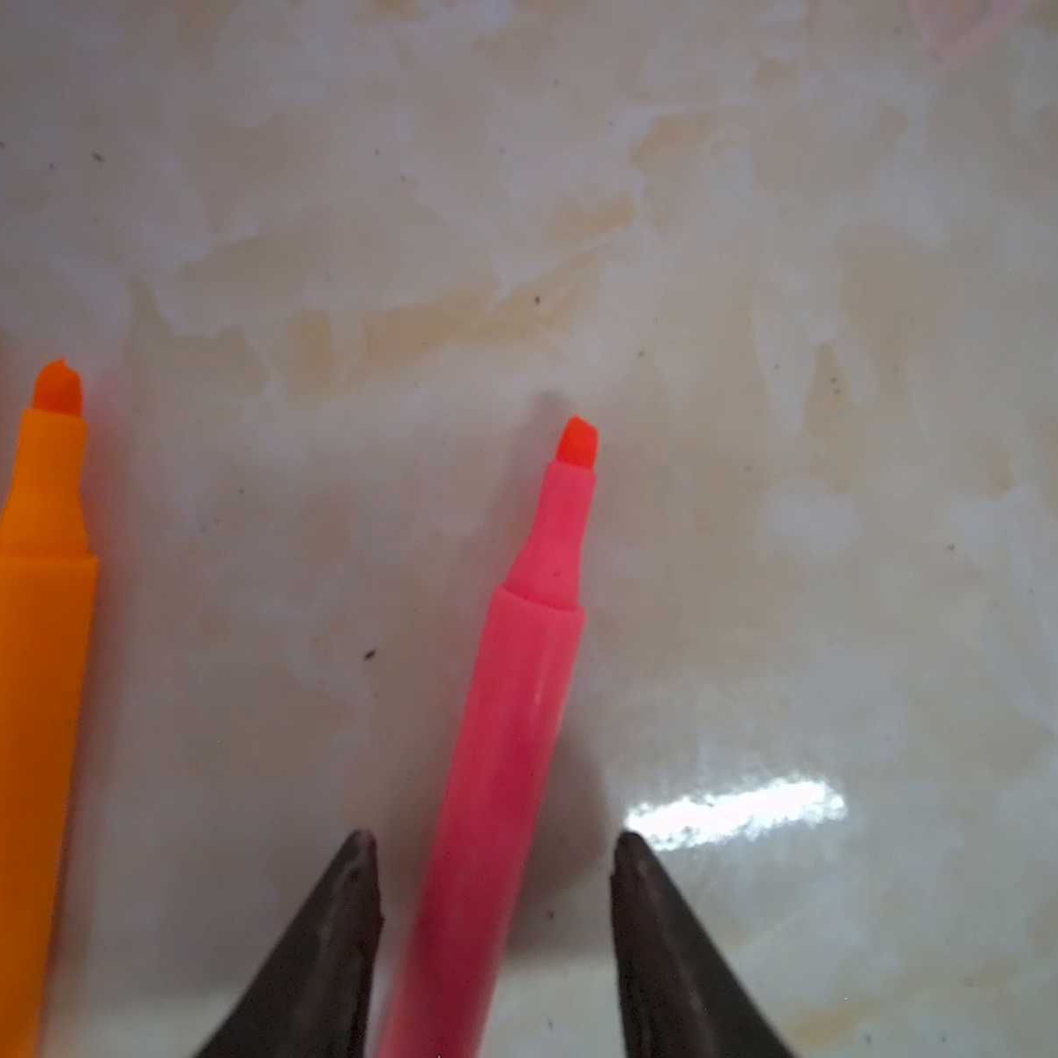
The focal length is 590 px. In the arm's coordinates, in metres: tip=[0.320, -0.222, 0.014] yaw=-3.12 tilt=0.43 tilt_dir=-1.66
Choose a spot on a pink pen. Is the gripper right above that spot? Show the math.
Pink pen: at (493, 778)
Spot straight below the gripper: (486, 871)
Offset right in the picture ~ 0.001 m
Offset up in the picture ~ 0.015 m
Picture right, in the arm's axes = (cos(yaw), sin(yaw)) = (cos(-3.12), sin(-3.12)) = (-1.000, -0.022)
Picture up, in the arm's axes = (-sin(yaw), cos(yaw)) = (0.022, -1.000)
Move = offset right * picture right + offset up * picture up = 0.001 * (-1.000, -0.022) + 0.015 * (0.022, -1.000) = (-0.001, -0.015) m
Goal = tip + move = (0.320, -0.222) + (-0.001, -0.015) = (0.319, -0.237) m
Distance to move = sqrt((-0.001)**2 + (-0.015)**2) = 0.015 m
Lined up (within 0.02 m)? 0.015 < 0.02, so yes
